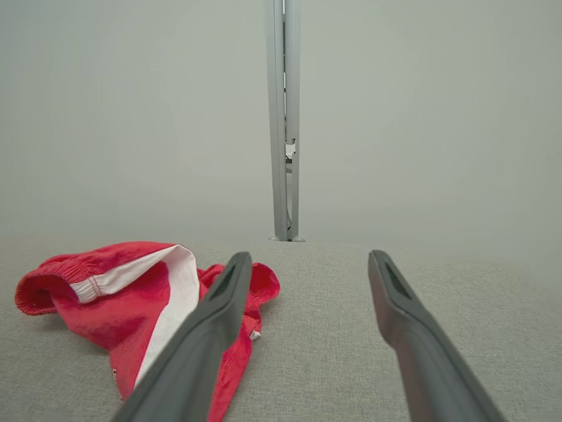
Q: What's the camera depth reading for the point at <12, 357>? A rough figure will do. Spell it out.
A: twenty-seven centimetres
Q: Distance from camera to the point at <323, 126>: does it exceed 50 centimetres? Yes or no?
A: yes
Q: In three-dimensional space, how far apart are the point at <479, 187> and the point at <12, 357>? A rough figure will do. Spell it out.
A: eighty-six centimetres
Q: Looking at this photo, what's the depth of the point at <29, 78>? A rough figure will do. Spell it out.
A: seventy-one centimetres
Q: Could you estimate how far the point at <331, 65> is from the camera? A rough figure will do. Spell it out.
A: sixty-three centimetres
